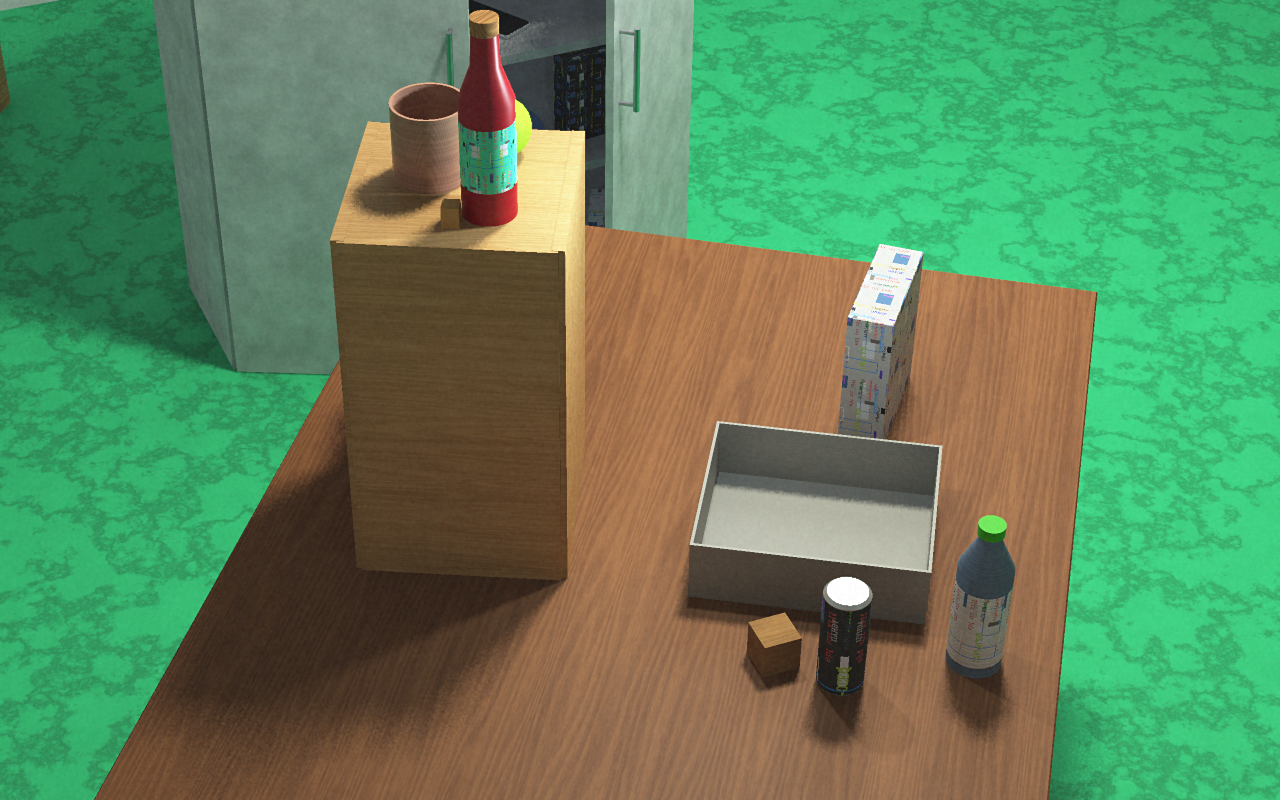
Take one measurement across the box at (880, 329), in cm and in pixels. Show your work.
Actual span ~ 24.2 cm
Opposite edges: (869, 437), (889, 246)
Apparent span = sqrt((889 - 869)**2 + (437 - 246)**2) = 192 px
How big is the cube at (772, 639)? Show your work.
Actual span ~ 6.3 cm
Opposite edges: (766, 617), (781, 672)
Apparent span = sqrt((781 - 766)**2 + (672 - 617)**2) = 57 px
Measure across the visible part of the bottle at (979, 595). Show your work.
Actual span ~ 6.1 cm
Opposite edges: (954, 592), (1010, 600)
Apparent span = sqrt((1010 - 954)**2 + (600 - 592)**2) = 57 px
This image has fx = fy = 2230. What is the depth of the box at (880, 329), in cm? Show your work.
Depth = focal length * actual span / apparent span = 2230 * 24.2 / 192 = 281.1 cm
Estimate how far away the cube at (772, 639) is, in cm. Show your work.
Depth = focal length * actual span / apparent span = 2230 * 6.3 / 57 = 246.5 cm
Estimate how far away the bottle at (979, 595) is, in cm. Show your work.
Depth = focal length * actual span / apparent span = 2230 * 6.1 / 57 = 238.6 cm
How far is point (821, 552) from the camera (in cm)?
264.1
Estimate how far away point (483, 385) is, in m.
2.44
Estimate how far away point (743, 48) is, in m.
5.10
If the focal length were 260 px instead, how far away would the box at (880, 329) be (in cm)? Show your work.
Depth = focal length * actual span / apparent span = 260 * 24.2 / 192 = 32.8 cm
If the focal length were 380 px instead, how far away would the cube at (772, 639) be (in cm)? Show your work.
Depth = focal length * actual span / apparent span = 380 * 6.3 / 57 = 42.0 cm
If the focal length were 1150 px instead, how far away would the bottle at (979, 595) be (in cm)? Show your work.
Depth = focal length * actual span / apparent span = 1150 * 6.1 / 57 = 123.1 cm
